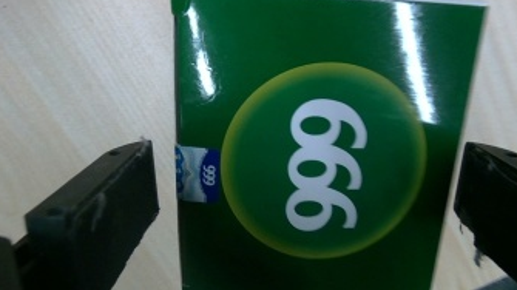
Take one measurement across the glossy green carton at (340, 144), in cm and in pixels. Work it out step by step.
True size ~ 7.5 cm
Opposite edges: (178, 144), (457, 144)
Size in pixels = 457 - 178 = 279 px
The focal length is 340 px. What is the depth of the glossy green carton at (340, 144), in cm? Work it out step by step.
Depth = focal length * true size / size in pixels = 340 * 7.5 / 279 = 9.1 cm
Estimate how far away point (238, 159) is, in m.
0.089
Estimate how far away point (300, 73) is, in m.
0.084
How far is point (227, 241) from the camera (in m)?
0.095
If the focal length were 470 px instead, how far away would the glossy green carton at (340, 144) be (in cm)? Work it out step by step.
Depth = focal length * true size / size in pixels = 470 * 7.5 / 279 = 12.6 cm
